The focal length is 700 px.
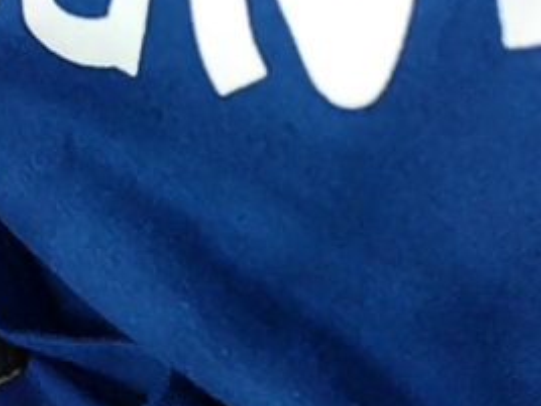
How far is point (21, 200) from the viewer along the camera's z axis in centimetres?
10.8

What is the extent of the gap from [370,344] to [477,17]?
41 millimetres

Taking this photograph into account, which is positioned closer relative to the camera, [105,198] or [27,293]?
[105,198]

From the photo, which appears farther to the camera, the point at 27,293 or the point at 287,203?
the point at 27,293

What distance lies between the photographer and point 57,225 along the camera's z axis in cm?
10.3

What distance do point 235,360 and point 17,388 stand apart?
6.0cm

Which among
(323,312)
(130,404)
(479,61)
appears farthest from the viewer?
(130,404)

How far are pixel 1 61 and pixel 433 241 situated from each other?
0.247 ft

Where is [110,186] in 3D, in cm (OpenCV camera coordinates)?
(-2.3, -0.2, 9.8)

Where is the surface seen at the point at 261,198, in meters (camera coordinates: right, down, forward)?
(-0.001, 0.000, 0.085)

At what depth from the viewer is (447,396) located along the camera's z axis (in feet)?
0.26

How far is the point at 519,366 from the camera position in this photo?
7.2 cm

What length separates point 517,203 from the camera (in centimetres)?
6.6

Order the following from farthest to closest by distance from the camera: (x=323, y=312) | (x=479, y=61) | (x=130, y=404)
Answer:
(x=130, y=404) → (x=323, y=312) → (x=479, y=61)

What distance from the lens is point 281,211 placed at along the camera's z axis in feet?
0.28

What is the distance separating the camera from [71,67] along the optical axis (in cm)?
9.7

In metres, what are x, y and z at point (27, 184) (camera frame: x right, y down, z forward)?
(-0.039, -0.002, 0.107)

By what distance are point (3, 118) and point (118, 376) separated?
4.7 centimetres

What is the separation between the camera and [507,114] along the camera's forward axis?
6.3cm

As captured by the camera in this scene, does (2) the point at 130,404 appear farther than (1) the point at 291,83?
Yes

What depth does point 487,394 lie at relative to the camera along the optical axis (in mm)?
76

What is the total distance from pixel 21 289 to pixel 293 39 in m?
0.08

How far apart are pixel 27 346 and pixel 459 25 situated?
99mm
